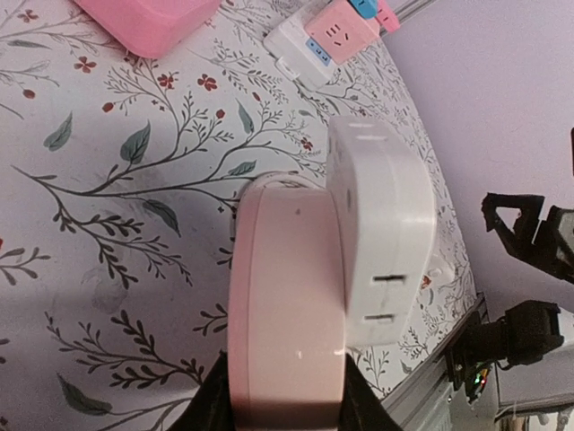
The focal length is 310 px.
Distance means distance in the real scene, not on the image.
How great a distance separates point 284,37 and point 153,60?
13.8 cm

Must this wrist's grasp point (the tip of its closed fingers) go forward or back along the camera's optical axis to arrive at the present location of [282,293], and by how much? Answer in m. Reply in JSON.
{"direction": "back", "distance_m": 0.025}

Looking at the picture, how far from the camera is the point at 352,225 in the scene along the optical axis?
0.208 ft

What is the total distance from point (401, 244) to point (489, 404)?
0.653 metres

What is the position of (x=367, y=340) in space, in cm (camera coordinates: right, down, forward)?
(2.1, 3.3, 7.1)

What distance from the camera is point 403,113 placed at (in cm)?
52.9

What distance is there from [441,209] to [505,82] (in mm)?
352

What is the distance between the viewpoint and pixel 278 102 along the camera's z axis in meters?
0.265

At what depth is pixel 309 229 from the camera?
3.06 inches

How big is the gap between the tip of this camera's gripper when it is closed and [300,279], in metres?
0.043

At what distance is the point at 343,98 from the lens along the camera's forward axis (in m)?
0.362

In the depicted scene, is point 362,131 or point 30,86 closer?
point 362,131

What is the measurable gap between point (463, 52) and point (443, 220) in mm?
435

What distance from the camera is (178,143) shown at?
0.586ft

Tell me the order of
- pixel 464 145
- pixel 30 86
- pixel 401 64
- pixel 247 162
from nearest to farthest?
pixel 30 86 < pixel 247 162 < pixel 464 145 < pixel 401 64

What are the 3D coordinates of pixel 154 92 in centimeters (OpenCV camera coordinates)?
(-8.4, -7.7, 17.7)

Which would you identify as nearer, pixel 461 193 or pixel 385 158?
pixel 385 158

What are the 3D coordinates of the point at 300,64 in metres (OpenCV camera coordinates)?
(0.016, -0.148, 0.283)

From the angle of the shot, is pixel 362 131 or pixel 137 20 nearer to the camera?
pixel 362 131

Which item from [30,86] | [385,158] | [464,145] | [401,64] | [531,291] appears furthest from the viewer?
[401,64]

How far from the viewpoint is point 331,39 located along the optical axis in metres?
0.293

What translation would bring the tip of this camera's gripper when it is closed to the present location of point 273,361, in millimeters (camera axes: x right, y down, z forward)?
(-3, -18, -30)

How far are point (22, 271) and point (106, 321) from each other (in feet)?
0.148

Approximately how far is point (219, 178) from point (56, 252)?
0.109 m

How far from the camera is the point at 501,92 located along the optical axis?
52.2 cm

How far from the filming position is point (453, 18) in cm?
58.5

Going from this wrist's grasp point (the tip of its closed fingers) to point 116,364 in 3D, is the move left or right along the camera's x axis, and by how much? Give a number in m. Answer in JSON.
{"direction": "left", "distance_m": 0.077}
